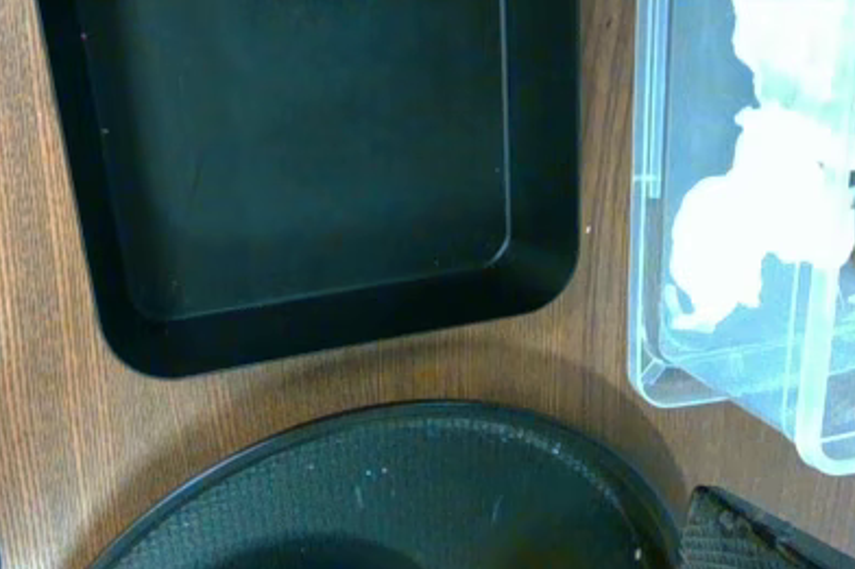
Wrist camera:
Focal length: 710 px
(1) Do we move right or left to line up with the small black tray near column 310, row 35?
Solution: left
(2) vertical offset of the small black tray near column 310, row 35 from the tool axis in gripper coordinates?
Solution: up by 36mm
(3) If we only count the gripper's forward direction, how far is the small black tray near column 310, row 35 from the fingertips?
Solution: 222mm
